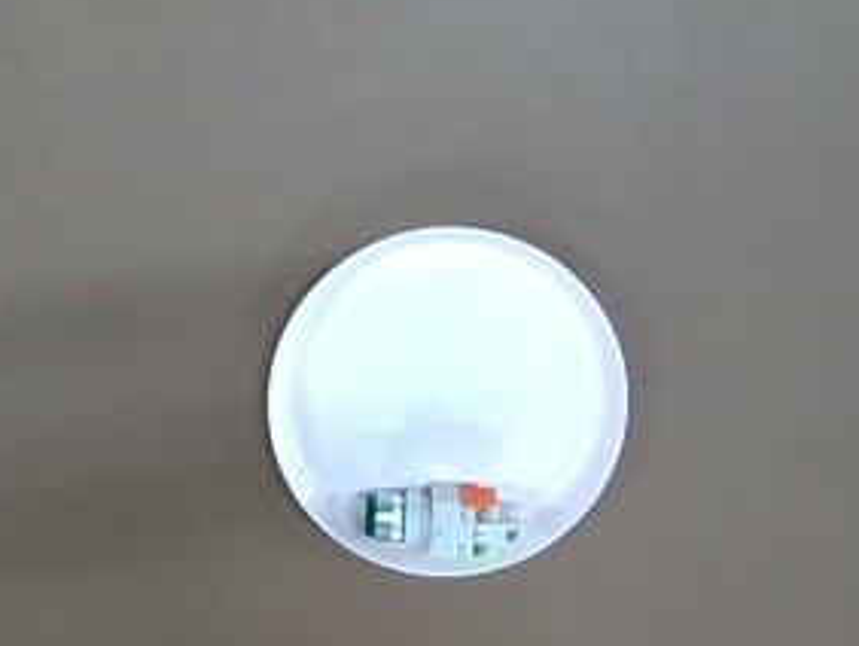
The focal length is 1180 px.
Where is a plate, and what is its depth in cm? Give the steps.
Position in the image: (446, 358)
Opposite edges: (269, 402), (629, 402)
Size in the image = 629 − 269 = 360 px
Physical size ≈ 18.6 cm
Depth = focal length × physical size ÷ size in the image = 1180 × 18.6 ÷ 360 = 61.0 cm
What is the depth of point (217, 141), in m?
0.603
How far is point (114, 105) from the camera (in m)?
0.601
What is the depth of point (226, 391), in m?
0.629
